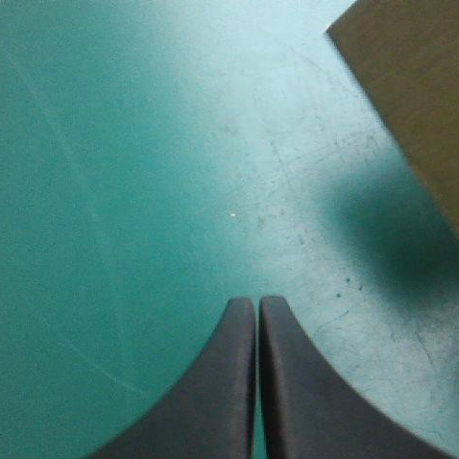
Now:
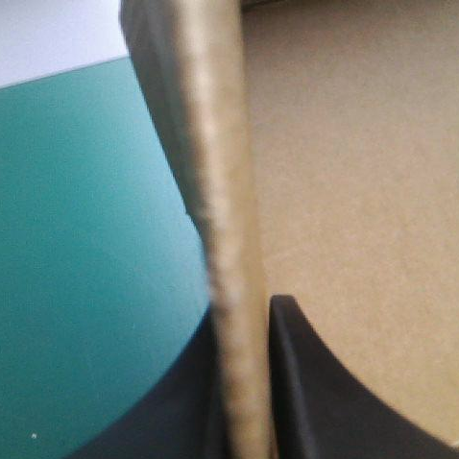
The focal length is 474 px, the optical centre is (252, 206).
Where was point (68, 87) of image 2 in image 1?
out of view
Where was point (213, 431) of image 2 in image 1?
on the gripper
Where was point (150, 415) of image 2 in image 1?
on the gripper
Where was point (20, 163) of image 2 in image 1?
out of view
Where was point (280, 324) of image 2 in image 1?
on the gripper
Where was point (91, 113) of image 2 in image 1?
out of view
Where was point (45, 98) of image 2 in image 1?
out of view
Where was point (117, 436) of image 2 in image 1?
on the gripper
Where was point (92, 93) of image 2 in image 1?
out of view
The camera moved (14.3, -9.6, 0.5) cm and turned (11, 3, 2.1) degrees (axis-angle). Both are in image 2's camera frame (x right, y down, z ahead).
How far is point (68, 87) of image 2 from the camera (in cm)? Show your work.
Match in image 1: out of view, so can't triangulate
Depth by eye ≈ 48.4 cm
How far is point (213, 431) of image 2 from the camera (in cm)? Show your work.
Match in image 1: it moves with the camera, so can't triangulate
Depth by eye ≈ 6.5 cm
